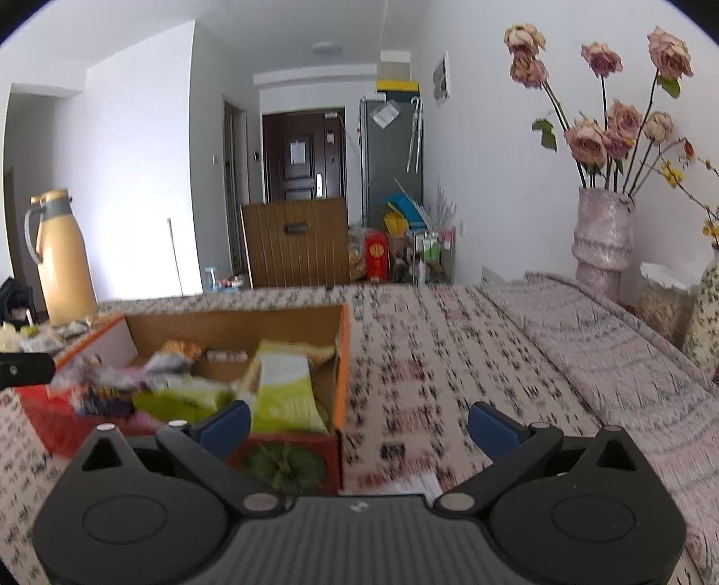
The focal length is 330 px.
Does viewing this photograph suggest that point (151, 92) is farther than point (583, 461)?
Yes

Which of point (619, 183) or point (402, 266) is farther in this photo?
point (402, 266)

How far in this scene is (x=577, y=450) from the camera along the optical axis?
0.238 ft

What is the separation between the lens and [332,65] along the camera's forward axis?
3399 mm

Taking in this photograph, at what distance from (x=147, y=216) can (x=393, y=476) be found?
10.149 ft

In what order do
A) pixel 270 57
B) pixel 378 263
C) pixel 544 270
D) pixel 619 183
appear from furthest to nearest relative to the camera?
pixel 270 57, pixel 378 263, pixel 544 270, pixel 619 183

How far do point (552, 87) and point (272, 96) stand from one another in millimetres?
4388

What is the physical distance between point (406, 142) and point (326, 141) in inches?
78.40

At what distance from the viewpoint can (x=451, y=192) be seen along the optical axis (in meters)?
1.96

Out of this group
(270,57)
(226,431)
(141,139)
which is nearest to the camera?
(226,431)

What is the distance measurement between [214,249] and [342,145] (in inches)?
97.56

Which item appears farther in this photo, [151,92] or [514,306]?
[151,92]

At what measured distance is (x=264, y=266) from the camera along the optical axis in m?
1.17

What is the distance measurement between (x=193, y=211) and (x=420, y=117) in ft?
7.08

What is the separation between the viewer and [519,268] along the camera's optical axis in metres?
1.14

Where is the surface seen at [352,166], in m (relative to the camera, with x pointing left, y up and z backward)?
(0.117, 2.222, -4.334)

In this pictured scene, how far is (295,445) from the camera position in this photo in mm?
191

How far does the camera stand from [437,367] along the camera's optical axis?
39.1 centimetres

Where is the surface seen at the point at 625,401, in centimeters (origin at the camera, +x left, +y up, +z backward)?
(-29.5, -8.5, -27.9)

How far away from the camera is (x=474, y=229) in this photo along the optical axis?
5.288 feet

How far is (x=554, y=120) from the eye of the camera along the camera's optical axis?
74.6cm

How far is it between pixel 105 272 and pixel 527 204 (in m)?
3.49

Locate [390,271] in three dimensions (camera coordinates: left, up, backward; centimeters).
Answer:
(-18.2, 32.9, -202.2)
